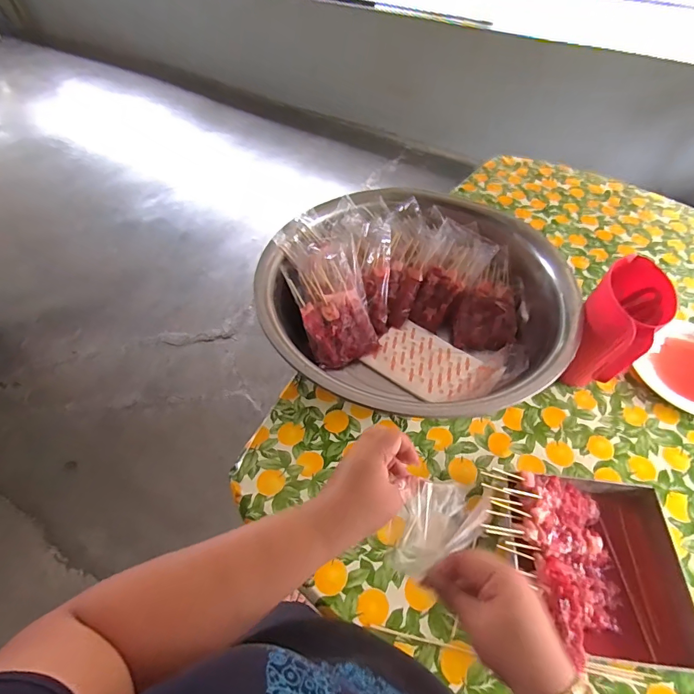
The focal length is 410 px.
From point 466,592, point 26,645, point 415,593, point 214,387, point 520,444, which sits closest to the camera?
point 26,645

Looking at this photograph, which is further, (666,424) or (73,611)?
(666,424)

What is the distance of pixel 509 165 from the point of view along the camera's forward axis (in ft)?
4.37

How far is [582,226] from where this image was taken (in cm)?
112.5

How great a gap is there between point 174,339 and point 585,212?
1.53m

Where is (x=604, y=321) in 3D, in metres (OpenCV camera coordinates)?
(0.413, -0.041, 0.655)

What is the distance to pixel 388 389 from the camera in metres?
0.79

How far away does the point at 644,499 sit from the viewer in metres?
0.64

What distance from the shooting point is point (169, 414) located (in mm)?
1554

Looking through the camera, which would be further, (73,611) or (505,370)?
(505,370)

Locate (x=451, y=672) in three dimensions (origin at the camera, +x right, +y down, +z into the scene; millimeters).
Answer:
(138, 428, 538)

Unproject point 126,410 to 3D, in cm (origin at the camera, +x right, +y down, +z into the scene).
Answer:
(-82.4, 23.9, 153.1)

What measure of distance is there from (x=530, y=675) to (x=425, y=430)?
17.75 inches

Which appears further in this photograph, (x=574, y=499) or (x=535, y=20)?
(x=535, y=20)

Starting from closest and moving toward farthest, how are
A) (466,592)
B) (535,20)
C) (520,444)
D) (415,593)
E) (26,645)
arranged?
1. (26,645)
2. (466,592)
3. (415,593)
4. (520,444)
5. (535,20)

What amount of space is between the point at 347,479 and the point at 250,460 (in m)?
0.36

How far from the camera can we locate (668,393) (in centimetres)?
79.0

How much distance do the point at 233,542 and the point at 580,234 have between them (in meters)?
1.15

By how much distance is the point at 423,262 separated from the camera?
2.976ft

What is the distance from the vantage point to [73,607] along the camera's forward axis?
328 mm

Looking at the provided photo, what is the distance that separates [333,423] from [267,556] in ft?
1.29

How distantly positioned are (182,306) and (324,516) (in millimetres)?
1626

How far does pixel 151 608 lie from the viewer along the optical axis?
0.32 m
